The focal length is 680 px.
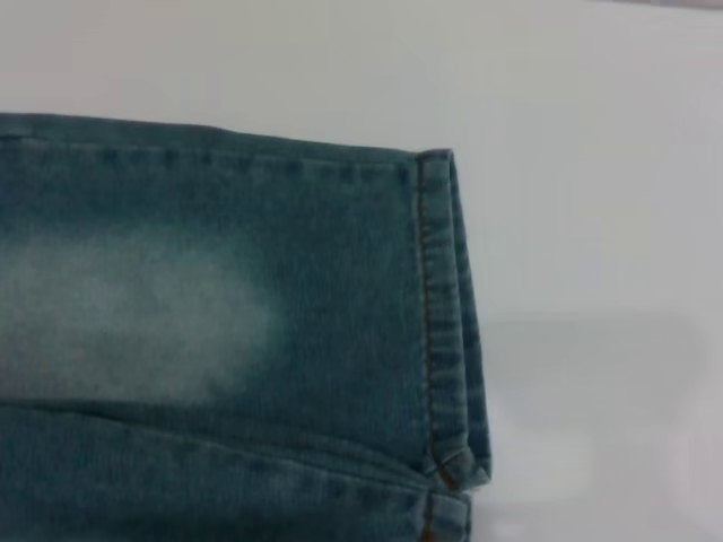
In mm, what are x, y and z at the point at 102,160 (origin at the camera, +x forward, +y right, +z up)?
(345, -134, 56)

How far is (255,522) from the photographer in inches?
10.32

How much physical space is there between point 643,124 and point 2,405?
349mm

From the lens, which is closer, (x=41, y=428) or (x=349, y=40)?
(x=41, y=428)

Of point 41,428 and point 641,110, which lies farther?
point 641,110

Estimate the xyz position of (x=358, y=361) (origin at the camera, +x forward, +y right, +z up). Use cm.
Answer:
(30.7, -0.5, -4.0)

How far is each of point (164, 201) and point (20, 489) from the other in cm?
14.3

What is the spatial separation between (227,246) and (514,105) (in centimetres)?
18.1

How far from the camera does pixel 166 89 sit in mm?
378

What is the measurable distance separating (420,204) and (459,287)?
4.8cm

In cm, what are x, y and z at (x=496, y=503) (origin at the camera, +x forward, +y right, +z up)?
(28.7, 5.3, -9.6)

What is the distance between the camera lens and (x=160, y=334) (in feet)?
1.010

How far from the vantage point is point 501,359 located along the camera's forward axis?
1.040 ft

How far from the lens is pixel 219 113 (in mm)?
372

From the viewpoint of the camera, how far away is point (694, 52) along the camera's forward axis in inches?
16.41

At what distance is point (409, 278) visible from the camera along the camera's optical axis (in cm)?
32.7

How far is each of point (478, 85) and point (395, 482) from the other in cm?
23.4

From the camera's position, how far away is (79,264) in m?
0.320

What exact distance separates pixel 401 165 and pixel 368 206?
0.099 ft

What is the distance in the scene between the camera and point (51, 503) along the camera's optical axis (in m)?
0.262

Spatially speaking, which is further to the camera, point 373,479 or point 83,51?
point 83,51
